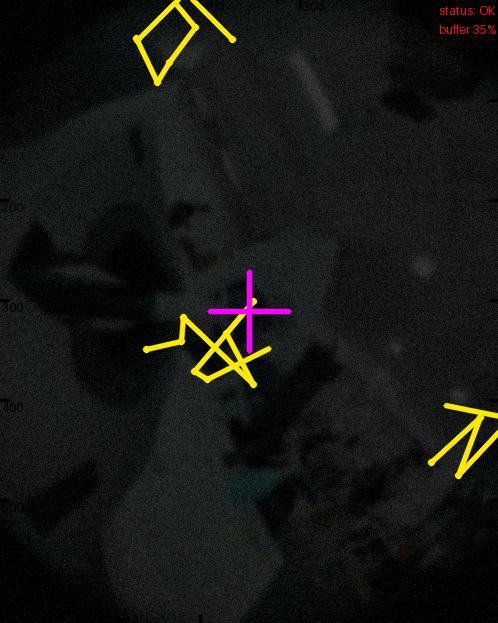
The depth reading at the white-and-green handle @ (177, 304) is 0.10 m.
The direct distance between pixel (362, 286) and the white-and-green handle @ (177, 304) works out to 6.03 m.
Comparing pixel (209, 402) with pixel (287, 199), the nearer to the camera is pixel (209, 402).
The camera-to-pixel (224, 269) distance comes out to 1.60 m.
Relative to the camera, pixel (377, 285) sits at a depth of 3.96 m.
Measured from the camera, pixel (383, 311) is 4.05 m away.
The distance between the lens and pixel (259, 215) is 3.34 m.
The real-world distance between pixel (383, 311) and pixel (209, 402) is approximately 5.88 m.
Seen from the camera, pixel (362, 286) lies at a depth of 4.51 m.
